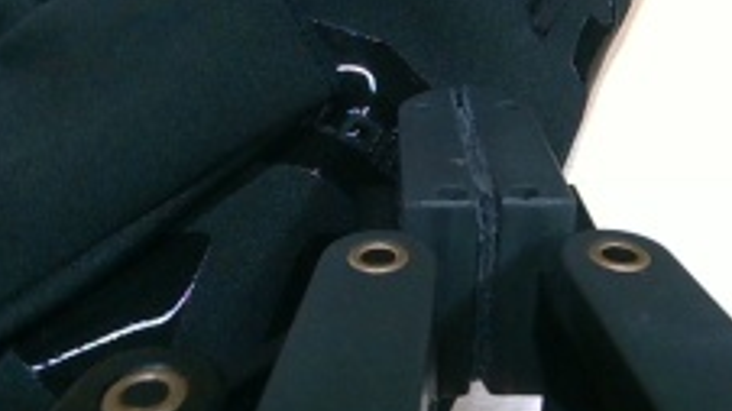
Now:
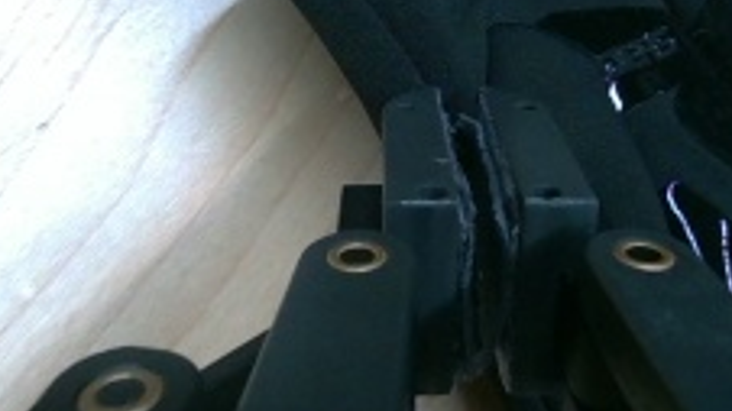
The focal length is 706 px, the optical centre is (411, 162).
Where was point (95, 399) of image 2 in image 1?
on the gripper
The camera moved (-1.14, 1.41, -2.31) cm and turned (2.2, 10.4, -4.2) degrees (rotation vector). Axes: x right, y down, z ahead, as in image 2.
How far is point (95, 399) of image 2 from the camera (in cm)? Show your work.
In image 1: it moves with the camera, so can't triangulate
Depth by eye ≈ 6.0 cm
